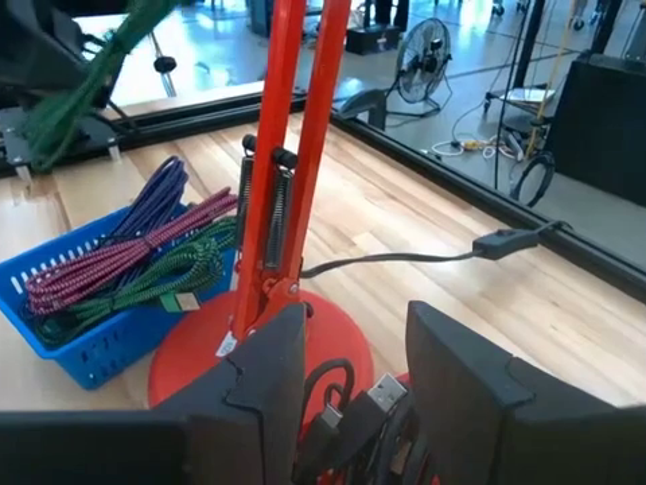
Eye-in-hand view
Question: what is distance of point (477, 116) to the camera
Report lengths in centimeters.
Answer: ~314.5 cm

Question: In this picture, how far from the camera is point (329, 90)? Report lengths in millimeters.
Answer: ~220 mm

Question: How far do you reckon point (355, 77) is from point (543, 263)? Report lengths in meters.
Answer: ~3.710 m

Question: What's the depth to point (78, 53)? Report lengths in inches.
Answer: ~12.6 in

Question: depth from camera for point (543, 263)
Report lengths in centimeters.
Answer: ~42.3 cm

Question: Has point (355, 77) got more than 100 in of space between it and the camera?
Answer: Yes

